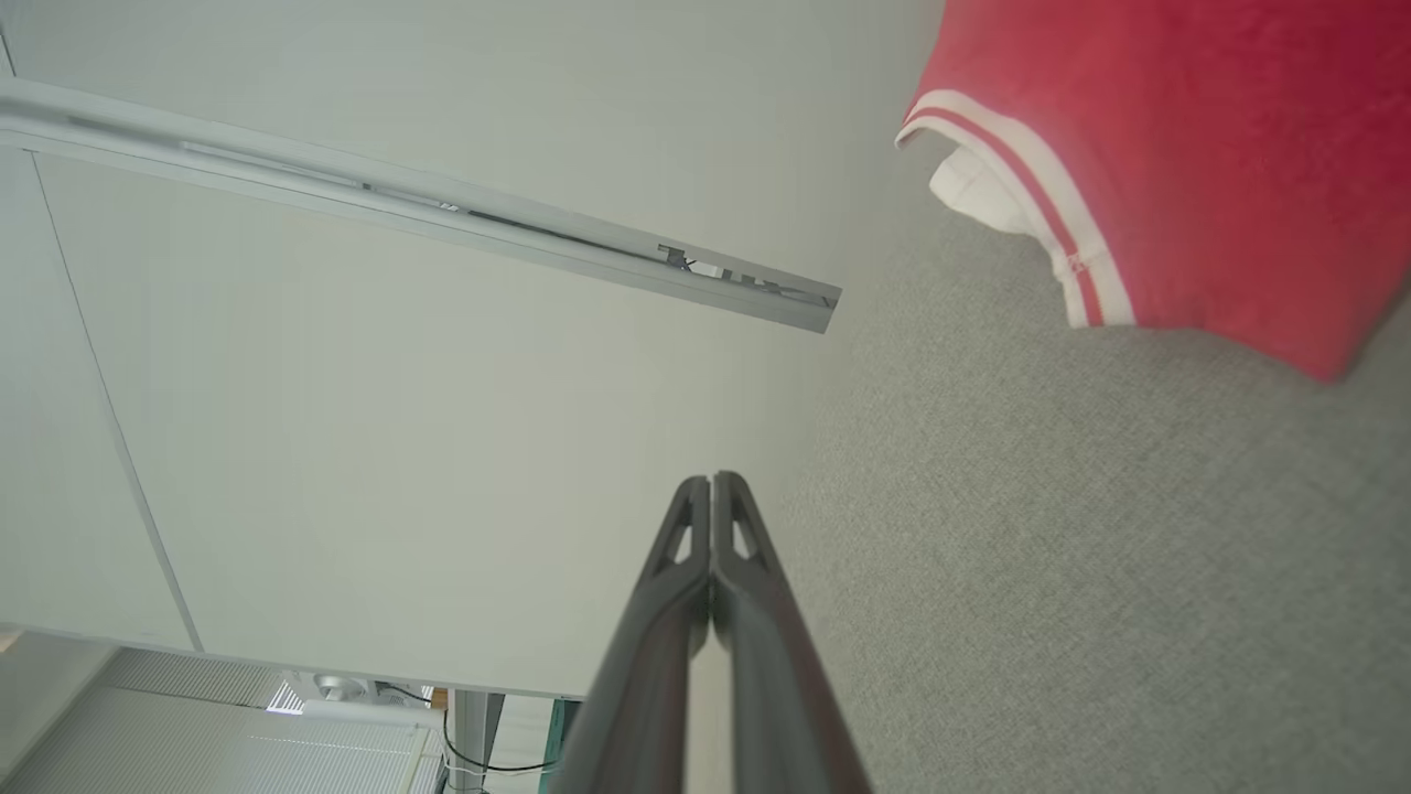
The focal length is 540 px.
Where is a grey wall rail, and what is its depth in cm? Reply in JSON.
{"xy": [750, 290], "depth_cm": 74.1}
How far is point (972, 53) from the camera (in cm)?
18.0
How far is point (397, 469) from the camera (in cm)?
86.0
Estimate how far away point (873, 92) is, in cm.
61.5
